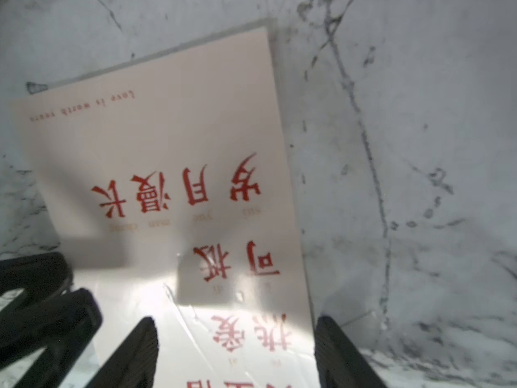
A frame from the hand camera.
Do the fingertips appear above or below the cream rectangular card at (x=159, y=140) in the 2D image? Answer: Below
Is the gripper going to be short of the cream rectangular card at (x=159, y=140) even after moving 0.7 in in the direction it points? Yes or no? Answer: Yes
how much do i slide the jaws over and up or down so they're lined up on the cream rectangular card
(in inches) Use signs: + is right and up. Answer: -1.1, 2.2
